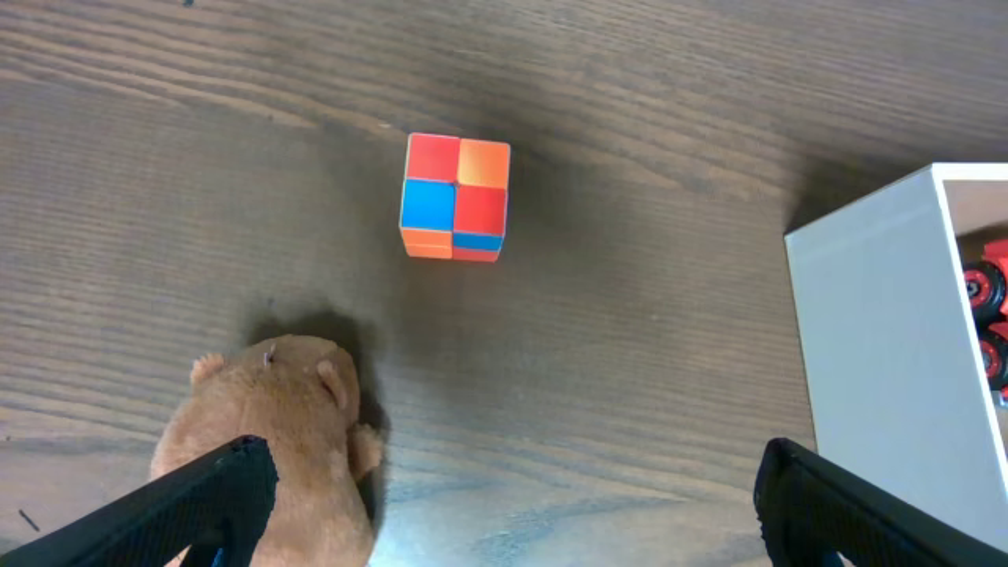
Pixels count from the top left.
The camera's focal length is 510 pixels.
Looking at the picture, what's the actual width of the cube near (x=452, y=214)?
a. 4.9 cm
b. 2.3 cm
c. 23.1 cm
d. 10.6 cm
a. 4.9 cm
